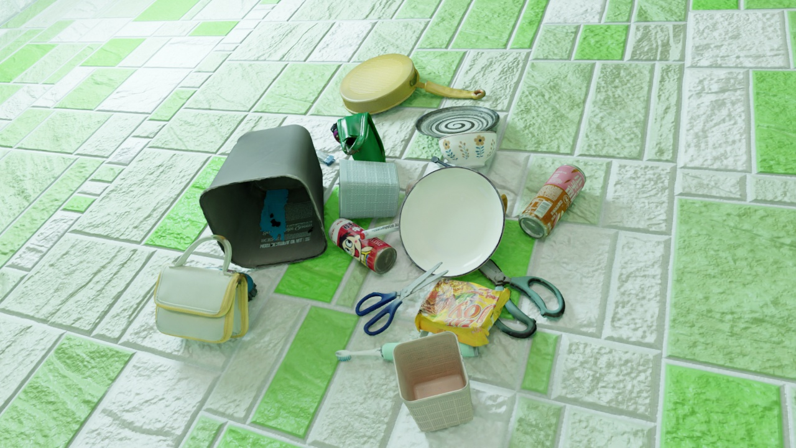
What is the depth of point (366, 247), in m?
1.000
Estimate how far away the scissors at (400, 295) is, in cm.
94.2
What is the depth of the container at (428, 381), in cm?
77.9
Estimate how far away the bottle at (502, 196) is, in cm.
104.6
